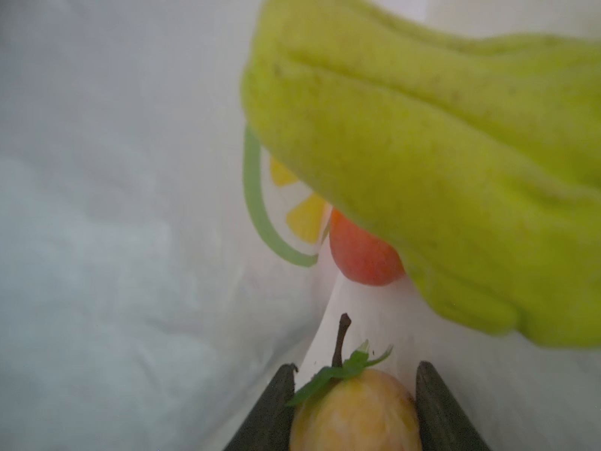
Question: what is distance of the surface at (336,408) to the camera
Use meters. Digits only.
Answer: 0.07

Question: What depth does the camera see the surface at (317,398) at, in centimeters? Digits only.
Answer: 7

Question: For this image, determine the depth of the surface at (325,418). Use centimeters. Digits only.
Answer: 7

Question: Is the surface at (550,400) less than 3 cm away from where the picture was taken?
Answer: no

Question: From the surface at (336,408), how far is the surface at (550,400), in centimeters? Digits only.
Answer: 6

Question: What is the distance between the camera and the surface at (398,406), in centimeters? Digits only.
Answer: 7

